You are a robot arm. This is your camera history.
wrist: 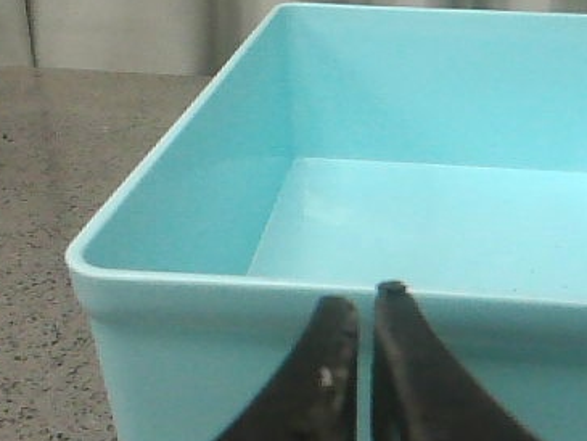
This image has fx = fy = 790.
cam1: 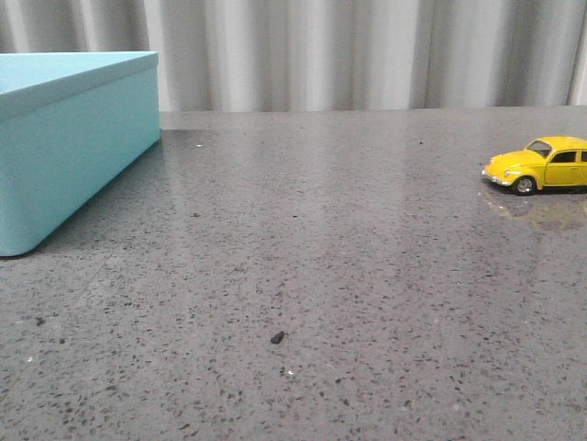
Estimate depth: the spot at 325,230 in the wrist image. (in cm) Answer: Estimated at 41 centimetres.
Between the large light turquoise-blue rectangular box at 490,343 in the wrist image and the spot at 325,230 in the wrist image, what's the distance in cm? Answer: I'd say 23 centimetres.
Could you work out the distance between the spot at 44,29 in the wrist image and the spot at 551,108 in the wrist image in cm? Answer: Best guess: 42 centimetres.
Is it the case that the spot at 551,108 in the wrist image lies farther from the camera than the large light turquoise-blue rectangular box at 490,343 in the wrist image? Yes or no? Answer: yes
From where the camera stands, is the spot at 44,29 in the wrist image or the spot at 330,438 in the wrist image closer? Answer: The spot at 330,438 in the wrist image is closer to the camera.
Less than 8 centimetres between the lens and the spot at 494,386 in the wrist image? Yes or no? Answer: no
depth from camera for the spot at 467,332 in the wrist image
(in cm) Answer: Roughly 19 centimetres from the viewpoint.
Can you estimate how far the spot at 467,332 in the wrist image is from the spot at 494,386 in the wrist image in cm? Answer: 2 centimetres or so.
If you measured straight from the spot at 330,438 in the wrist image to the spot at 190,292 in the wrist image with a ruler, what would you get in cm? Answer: It comes to 12 centimetres.
